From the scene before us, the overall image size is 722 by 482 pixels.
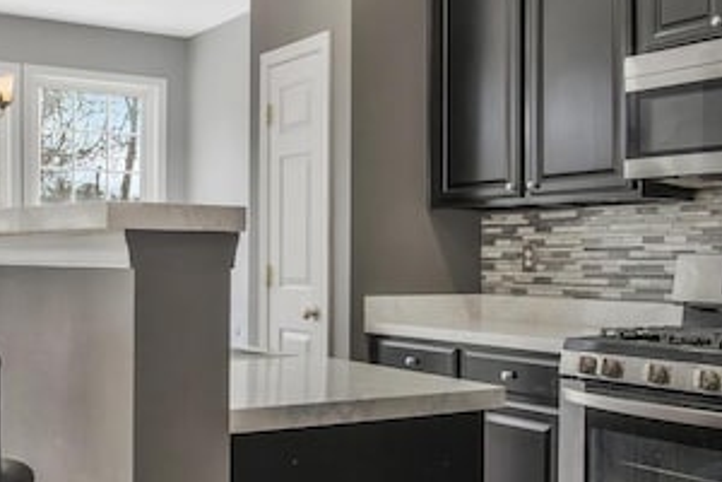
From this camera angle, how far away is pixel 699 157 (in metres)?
3.16

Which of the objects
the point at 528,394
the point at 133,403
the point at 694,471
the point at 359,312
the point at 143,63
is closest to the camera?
the point at 133,403

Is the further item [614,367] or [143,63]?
[143,63]

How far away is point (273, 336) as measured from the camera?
14.9 feet

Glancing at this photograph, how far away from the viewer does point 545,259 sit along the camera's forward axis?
425cm

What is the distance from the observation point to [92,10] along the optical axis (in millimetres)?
6348

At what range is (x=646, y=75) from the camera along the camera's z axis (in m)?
3.31

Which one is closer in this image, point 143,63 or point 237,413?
point 237,413

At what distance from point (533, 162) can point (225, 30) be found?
339 cm

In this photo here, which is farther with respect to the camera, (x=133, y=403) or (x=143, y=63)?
(x=143, y=63)

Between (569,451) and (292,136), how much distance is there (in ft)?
6.38

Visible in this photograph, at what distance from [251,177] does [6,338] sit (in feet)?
8.81

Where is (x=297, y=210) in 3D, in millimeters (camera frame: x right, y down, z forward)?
(-283, -131, 4383)

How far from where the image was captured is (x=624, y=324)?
386cm

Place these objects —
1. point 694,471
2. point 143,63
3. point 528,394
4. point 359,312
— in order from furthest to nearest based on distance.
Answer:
point 143,63
point 359,312
point 528,394
point 694,471

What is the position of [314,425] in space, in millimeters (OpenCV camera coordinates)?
(-71, 278, 1490)

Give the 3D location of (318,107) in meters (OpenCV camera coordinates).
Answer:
(-0.18, -0.57, 4.24)

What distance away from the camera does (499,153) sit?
3.99 meters

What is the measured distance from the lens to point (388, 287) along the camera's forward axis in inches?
164

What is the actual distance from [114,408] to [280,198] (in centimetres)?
311

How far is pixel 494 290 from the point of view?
4449mm

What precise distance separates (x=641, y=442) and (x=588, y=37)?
4.90 ft

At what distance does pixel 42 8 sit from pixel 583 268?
13.1 ft
